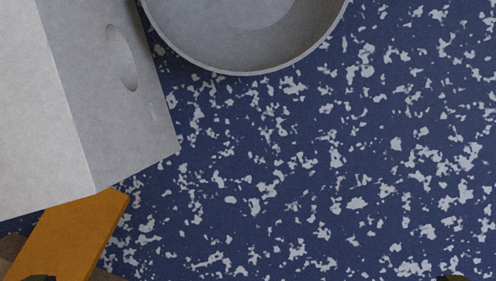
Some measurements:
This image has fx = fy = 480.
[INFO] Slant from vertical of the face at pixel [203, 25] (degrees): 46
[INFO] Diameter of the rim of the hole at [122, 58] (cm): 3.6
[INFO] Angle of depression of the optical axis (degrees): 82
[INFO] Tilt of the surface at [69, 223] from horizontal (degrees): 34
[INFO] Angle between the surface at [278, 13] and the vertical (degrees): 90
